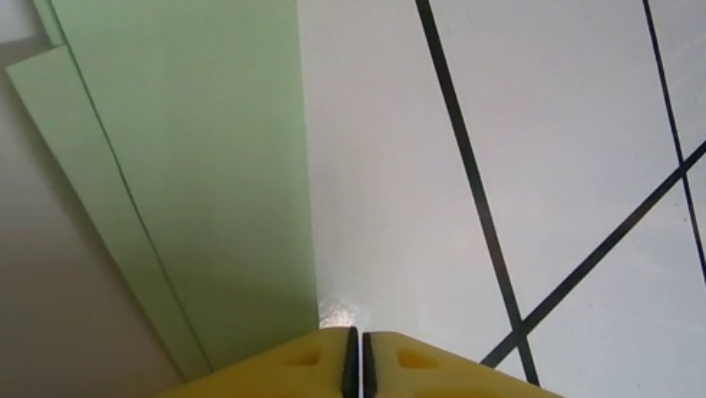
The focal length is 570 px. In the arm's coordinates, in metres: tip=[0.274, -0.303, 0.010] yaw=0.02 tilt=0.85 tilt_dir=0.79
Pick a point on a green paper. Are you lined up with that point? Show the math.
Green paper: pixel (46, 81)
Spot straight below the gripper: (338, 349)
Offset right in the picture ~ -0.047 m
Offset up in the picture ~ 0.041 m
Picture right, in the arm's axes = (cos(yaw), sin(yaw)) = (cos(0.02), sin(0.02)) = (1.000, 0.020)
Picture up, in the arm's axes = (-sin(yaw), cos(yaw)) = (-0.020, 1.000)
Move = offset right * picture right + offset up * picture up = -0.047 * (1.000, 0.020) + 0.041 * (-0.020, 1.000) = (-0.048, 0.040) m
Target = tip + move = (0.274, -0.303) + (-0.048, 0.040) = (0.226, -0.263) m
Distance to move = sqrt((-0.048)**2 + 0.040**2) = 0.062 m
Lined up (within 0.02 m)? 0.062 >= 0.02, so no
